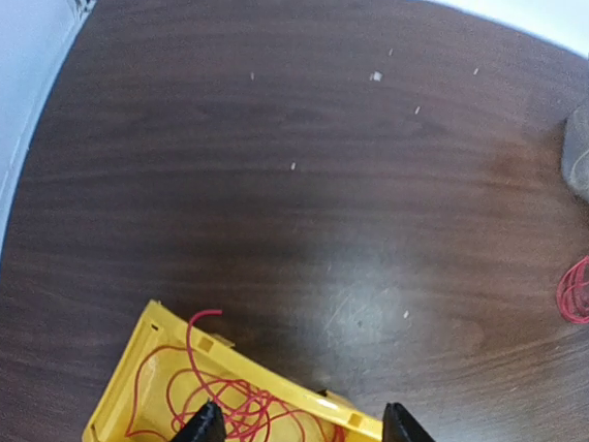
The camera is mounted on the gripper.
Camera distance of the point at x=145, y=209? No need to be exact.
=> 27 cm
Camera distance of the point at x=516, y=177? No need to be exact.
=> 31 cm
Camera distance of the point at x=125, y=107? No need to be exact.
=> 30 cm
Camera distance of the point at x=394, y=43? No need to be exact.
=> 36 cm
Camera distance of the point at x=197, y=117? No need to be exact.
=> 30 cm
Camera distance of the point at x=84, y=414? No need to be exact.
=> 21 cm
